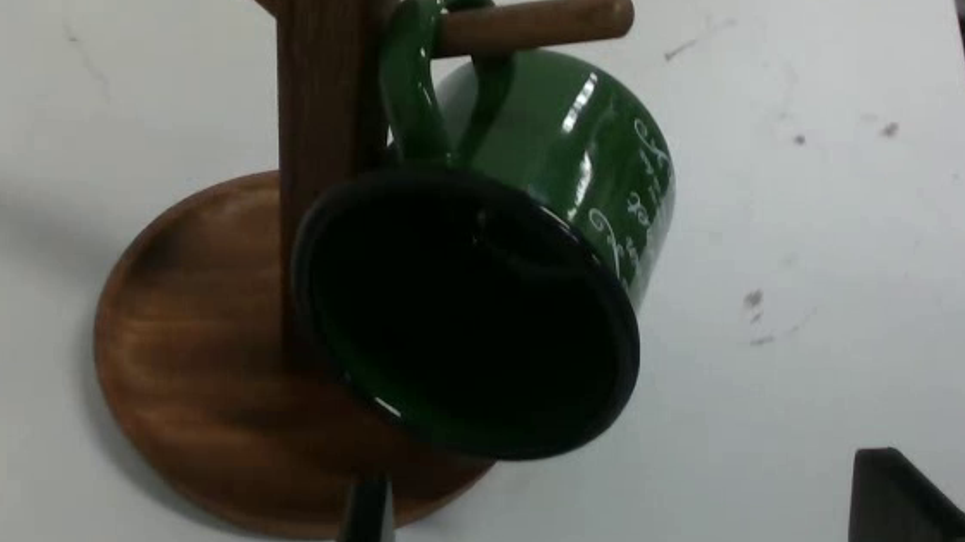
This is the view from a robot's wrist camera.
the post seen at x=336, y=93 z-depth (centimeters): 24
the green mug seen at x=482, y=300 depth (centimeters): 31
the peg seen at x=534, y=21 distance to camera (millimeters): 220
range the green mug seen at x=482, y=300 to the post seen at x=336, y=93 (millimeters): 95
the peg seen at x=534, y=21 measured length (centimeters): 4
